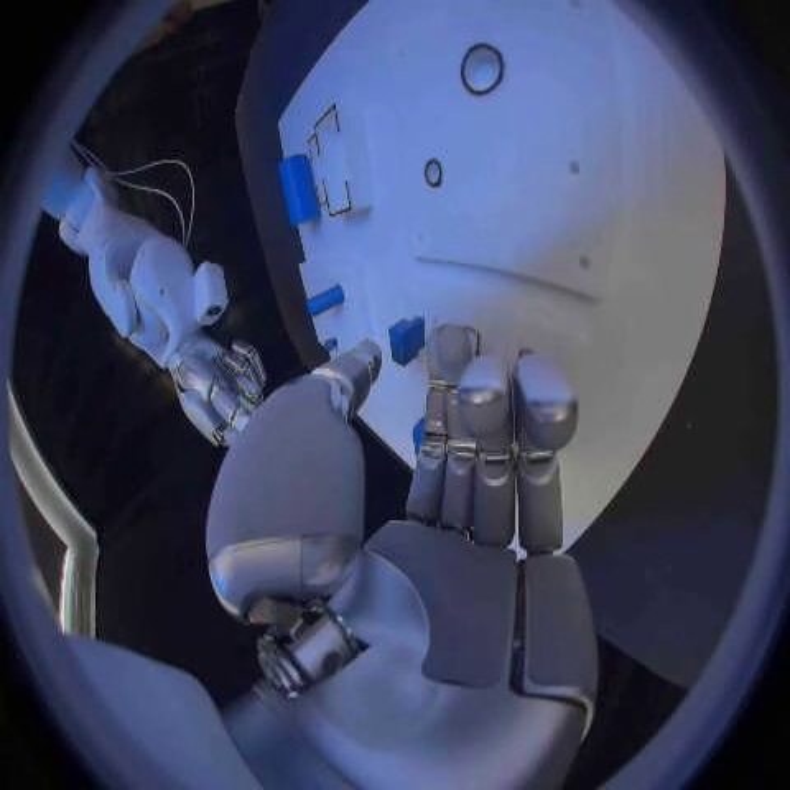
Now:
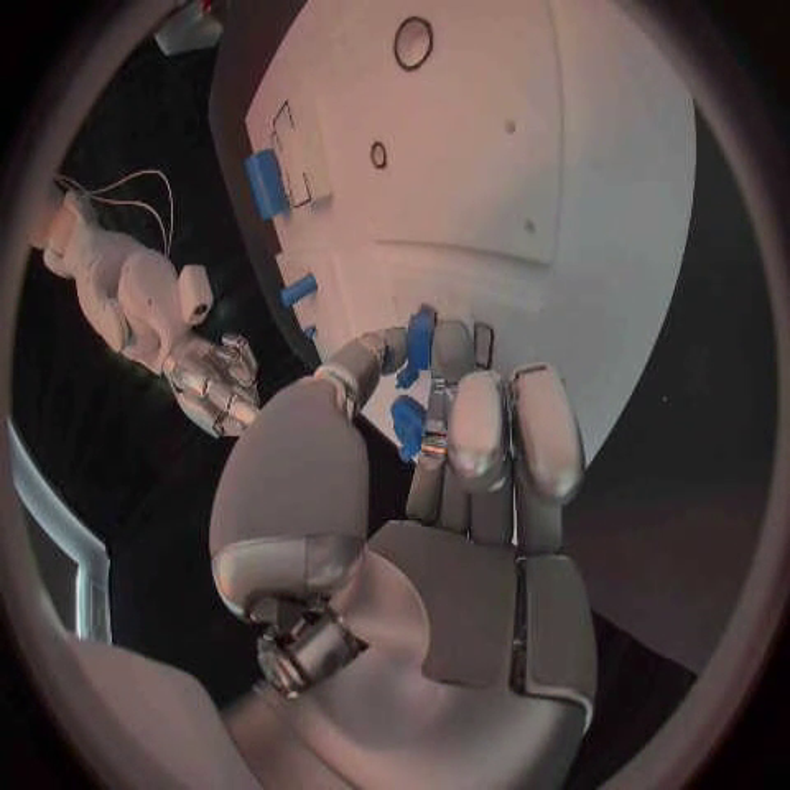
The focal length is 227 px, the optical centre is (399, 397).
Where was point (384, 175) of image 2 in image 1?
[437, 193]
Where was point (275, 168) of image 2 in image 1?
[309, 174]
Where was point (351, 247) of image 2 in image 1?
[388, 263]
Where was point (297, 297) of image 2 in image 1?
[318, 309]
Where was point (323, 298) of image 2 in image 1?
[348, 312]
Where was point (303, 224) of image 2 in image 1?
[335, 235]
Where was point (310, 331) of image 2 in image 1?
[329, 345]
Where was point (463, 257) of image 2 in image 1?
[511, 284]
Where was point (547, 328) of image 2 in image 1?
[587, 359]
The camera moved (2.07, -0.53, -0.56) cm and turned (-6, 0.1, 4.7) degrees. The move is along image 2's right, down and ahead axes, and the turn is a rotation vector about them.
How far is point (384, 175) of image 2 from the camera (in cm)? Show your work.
Same point in image 1: (437, 193)
Lens distortion: too large to triangulate
Depth by eye ≈ 10.2 cm
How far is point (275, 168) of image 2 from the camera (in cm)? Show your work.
Same point in image 1: (309, 174)
Lens distortion: too large to triangulate
Depth by eye ≈ 16.3 cm
